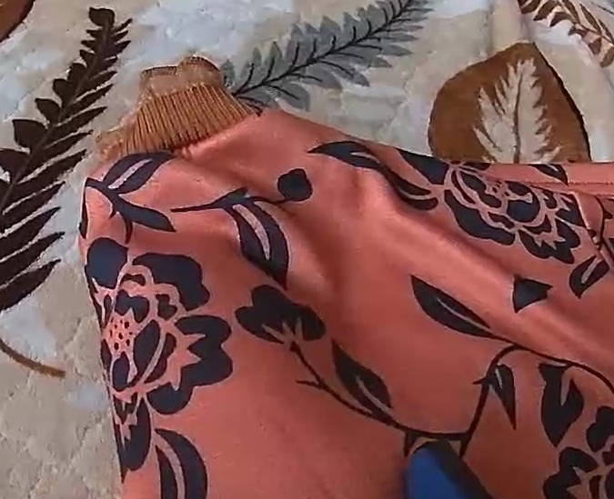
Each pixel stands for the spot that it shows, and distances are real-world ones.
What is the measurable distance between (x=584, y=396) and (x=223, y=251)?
0.120m

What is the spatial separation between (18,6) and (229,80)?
0.170 meters

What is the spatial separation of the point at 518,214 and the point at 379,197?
0.061 metres

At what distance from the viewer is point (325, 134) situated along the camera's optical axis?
0.615 feet

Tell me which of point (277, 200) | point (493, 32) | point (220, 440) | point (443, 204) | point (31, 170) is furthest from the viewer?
point (493, 32)

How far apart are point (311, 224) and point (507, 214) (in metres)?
0.080

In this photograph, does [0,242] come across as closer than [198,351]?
No

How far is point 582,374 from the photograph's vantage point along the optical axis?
0.526ft

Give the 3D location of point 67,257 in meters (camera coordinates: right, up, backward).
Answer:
(-0.096, -0.003, -0.211)

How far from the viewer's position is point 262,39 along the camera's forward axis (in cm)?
32.1

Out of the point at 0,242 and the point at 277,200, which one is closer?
the point at 277,200

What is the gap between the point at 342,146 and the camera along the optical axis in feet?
0.613

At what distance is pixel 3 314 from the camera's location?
191mm

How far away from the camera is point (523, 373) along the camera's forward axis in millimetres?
155

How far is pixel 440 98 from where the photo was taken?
12.34 inches

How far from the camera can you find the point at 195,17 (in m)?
0.328

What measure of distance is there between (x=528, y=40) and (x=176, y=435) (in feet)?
1.219

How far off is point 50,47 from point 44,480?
252mm

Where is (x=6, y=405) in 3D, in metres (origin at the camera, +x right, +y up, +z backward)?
(-0.104, -0.055, -0.170)

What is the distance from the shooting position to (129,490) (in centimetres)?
12.7

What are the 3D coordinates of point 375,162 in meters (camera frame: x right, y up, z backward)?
(0.024, 0.030, -0.190)

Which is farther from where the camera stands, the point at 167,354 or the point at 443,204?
the point at 443,204

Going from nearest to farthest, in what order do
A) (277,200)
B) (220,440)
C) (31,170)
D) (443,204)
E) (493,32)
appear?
(220,440) < (277,200) < (443,204) < (31,170) < (493,32)
